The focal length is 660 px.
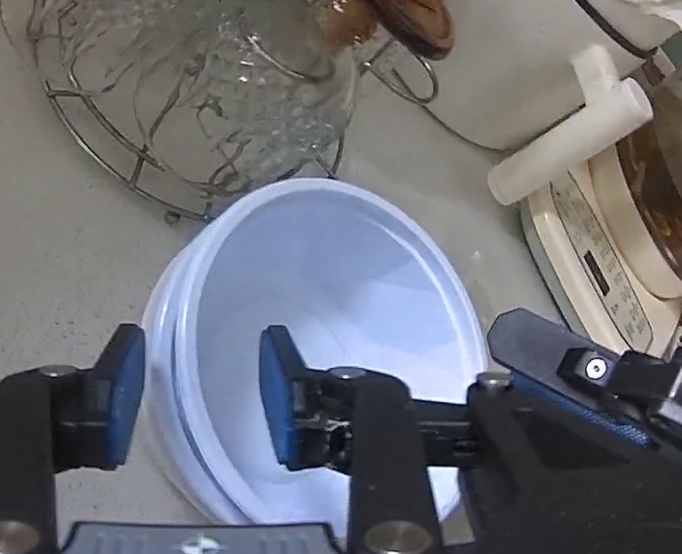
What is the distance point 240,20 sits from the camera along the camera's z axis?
209 millimetres

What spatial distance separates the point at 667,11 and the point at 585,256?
163 millimetres

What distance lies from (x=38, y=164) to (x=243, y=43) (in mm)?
100

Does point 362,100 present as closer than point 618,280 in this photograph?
Yes

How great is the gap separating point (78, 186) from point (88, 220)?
0.015 meters

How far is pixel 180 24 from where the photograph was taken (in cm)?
21.0

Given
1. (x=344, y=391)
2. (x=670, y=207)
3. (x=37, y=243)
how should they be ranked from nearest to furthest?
(x=344, y=391)
(x=37, y=243)
(x=670, y=207)

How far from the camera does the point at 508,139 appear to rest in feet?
1.404

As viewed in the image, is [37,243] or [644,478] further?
[37,243]

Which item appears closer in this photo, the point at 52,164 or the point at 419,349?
the point at 419,349

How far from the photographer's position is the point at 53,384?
0.096 metres

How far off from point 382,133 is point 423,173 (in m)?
0.035

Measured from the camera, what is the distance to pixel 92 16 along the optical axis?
0.202 m

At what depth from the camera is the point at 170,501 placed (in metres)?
0.232

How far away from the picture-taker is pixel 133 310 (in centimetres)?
25.0

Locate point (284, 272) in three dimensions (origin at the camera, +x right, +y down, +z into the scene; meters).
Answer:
(-0.017, -0.001, 0.205)

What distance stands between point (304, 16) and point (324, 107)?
3.6 centimetres

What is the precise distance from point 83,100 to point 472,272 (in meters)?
0.239

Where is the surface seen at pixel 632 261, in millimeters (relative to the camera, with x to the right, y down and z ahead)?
(214, -5, 456)

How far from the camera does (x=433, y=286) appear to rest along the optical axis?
0.708 ft

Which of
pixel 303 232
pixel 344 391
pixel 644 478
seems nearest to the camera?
pixel 644 478

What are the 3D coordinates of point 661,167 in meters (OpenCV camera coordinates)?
(0.228, -0.067, 0.428)

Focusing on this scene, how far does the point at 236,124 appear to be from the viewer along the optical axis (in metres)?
0.222
